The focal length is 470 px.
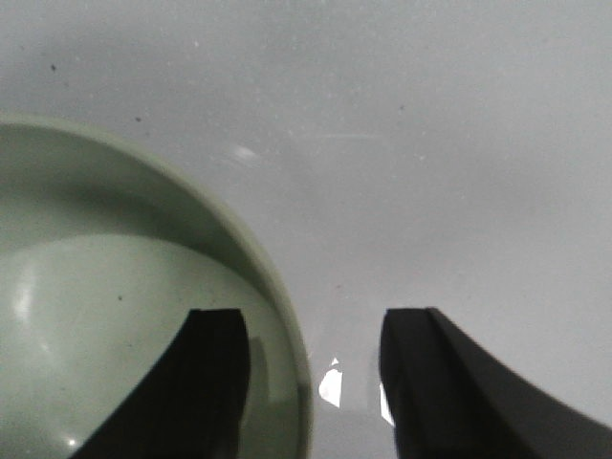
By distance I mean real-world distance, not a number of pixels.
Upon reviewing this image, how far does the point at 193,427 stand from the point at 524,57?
0.139 m

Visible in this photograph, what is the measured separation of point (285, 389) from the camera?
0.157 meters

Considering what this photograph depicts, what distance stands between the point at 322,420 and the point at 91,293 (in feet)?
0.303

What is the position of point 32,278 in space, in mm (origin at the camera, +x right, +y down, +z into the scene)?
(-92, 20, 161)

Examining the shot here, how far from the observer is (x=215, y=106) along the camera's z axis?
0.155 m

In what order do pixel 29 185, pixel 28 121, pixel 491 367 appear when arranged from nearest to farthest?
pixel 491 367, pixel 29 185, pixel 28 121

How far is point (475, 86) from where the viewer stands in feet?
0.490

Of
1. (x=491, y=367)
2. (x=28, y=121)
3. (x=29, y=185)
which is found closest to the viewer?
(x=491, y=367)

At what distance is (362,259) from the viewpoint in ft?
0.526

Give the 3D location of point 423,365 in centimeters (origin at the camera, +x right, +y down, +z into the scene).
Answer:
(2.3, 2.8, 9.1)

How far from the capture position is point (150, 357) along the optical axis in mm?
165

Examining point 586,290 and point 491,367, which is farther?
point 586,290

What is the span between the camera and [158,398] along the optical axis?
0.272 feet

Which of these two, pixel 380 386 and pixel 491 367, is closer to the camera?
pixel 491 367

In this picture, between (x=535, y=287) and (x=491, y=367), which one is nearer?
(x=491, y=367)

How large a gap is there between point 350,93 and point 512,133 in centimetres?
5.3

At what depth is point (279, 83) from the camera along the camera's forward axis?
153mm

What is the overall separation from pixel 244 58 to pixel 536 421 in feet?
0.418

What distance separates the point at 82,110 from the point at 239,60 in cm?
5.5

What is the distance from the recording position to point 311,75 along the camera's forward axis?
0.152 meters

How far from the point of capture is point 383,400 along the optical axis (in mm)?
167

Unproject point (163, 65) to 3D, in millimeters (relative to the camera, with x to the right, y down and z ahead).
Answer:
(-45, -50, 154)
